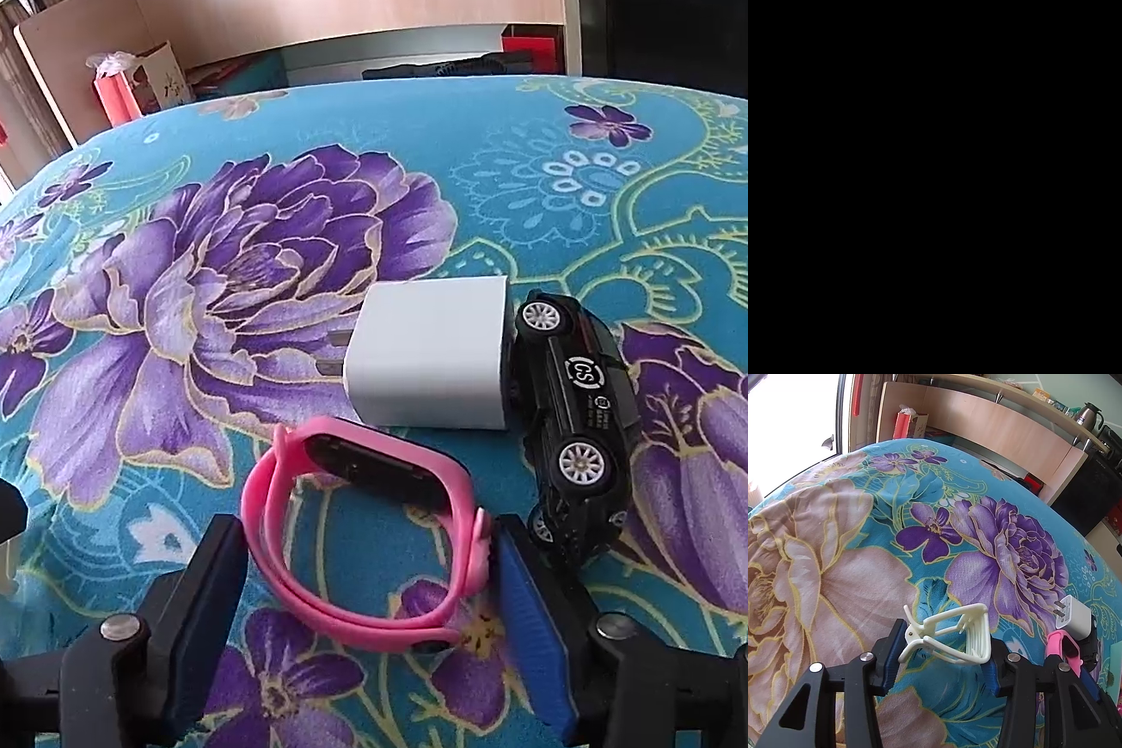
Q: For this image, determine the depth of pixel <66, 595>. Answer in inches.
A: roughly 5.2 inches
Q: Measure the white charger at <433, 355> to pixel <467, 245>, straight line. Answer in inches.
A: roughly 3.1 inches
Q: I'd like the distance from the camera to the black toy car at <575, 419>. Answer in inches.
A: roughly 4.3 inches
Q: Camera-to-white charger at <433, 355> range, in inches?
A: roughly 5.2 inches
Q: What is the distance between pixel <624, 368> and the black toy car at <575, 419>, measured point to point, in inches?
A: roughly 1.1 inches
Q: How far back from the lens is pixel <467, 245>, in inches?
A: roughly 7.6 inches
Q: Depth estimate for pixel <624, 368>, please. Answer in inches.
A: roughly 4.9 inches
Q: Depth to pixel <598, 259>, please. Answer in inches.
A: roughly 7.0 inches
